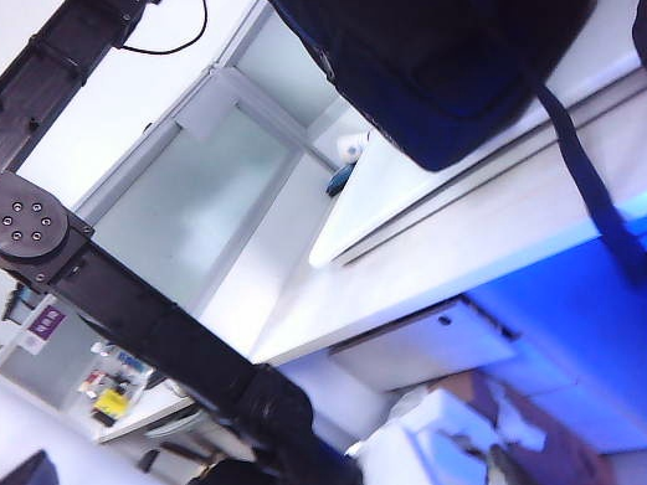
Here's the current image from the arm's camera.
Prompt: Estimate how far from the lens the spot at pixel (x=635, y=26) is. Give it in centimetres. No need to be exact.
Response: 59 centimetres

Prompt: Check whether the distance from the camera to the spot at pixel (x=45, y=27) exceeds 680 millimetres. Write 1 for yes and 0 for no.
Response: 0

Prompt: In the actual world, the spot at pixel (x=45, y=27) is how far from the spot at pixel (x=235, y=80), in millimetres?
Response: 811 millimetres

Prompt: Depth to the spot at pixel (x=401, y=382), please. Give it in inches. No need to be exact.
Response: 45 inches

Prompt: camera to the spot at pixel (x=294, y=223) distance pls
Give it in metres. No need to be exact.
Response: 1.26 metres

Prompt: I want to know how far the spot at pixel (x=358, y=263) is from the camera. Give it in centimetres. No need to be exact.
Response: 94 centimetres

